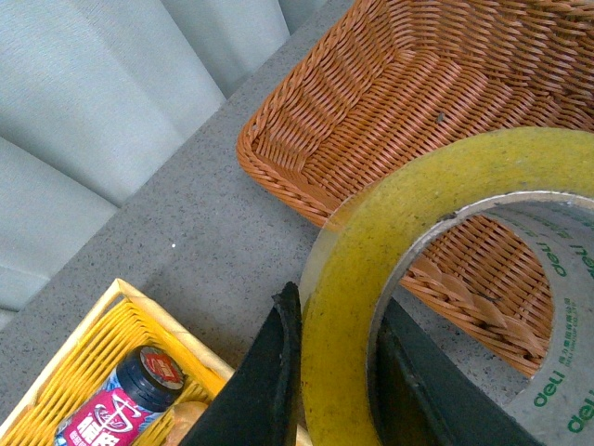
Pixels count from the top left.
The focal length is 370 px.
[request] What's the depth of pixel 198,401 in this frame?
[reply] 263 mm from the camera.
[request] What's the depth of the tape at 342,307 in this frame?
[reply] 79 mm from the camera.
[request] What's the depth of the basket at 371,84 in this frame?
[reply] 349 mm from the camera.
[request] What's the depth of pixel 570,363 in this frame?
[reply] 112 mm from the camera.
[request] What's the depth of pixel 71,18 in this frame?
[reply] 260 mm from the camera.
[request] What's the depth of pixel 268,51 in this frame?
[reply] 421 mm from the camera.
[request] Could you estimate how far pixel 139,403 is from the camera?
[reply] It's roughly 241 mm from the lens.
